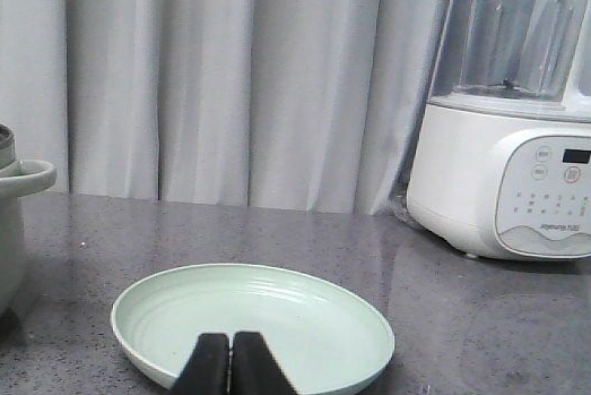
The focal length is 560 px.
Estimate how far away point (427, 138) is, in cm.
70.0
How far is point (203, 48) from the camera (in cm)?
75.0
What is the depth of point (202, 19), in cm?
73.8
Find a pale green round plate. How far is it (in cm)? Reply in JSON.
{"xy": [329, 341], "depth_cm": 41.4}
